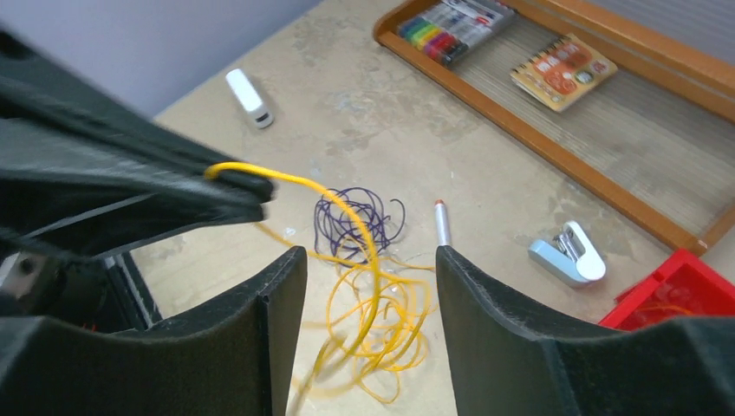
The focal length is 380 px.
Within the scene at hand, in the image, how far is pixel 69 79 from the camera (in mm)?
110

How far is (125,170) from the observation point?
109 millimetres

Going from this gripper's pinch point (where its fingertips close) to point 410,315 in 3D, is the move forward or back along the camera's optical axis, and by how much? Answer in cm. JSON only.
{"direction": "forward", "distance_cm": 24.7}

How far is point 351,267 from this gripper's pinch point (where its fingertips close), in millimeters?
288

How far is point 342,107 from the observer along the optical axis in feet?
1.792

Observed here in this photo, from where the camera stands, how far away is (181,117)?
604mm

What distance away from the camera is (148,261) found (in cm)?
49.0

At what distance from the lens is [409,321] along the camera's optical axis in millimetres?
395

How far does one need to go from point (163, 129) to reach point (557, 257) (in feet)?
1.188

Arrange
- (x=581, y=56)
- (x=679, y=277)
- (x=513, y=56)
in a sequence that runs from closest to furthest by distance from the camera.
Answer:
(x=679, y=277), (x=581, y=56), (x=513, y=56)

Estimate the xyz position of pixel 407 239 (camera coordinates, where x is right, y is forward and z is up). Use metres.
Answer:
(0.038, 0.436, -0.029)

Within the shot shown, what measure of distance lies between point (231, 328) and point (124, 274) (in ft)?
1.684

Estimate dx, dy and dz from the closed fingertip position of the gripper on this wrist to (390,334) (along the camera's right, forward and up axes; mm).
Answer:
(18, 243, -110)

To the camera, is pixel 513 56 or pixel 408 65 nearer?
pixel 513 56

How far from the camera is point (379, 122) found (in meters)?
0.520

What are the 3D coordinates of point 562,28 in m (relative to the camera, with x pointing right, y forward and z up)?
(0.254, 0.505, 0.252)

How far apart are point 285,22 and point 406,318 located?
0.596 meters

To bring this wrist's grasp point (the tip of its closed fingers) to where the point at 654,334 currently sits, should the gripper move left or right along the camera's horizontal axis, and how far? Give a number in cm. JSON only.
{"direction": "right", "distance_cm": 3.1}

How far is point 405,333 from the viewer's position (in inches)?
15.36

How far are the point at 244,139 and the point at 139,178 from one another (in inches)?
18.50

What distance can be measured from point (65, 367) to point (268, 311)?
5.7 cm

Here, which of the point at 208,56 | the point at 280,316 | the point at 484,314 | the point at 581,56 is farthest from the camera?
the point at 208,56

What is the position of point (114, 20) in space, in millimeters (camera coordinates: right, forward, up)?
(-375, 538, 280)

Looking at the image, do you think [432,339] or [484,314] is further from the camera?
[432,339]

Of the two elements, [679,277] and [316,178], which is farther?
[316,178]

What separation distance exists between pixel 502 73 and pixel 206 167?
0.467 meters

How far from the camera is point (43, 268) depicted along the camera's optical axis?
37.7 centimetres
